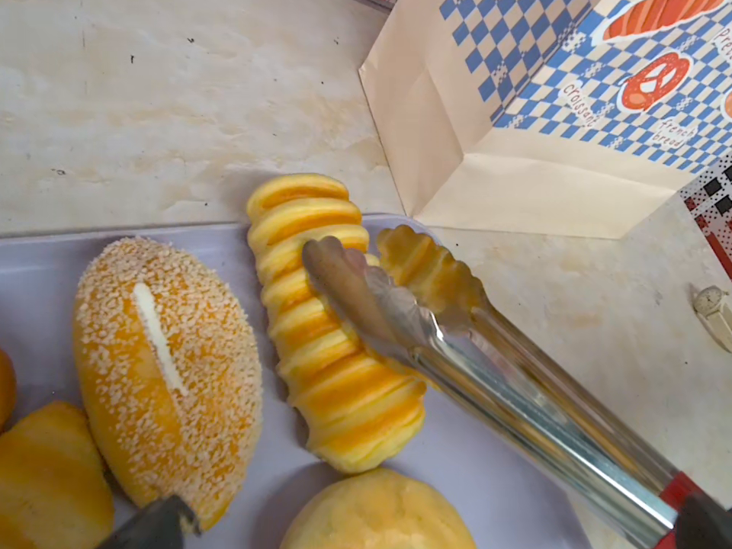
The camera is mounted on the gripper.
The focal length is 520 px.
Question: How long is the seeded bun at column 171, row 369 in reality?
Answer: 10.3 cm.

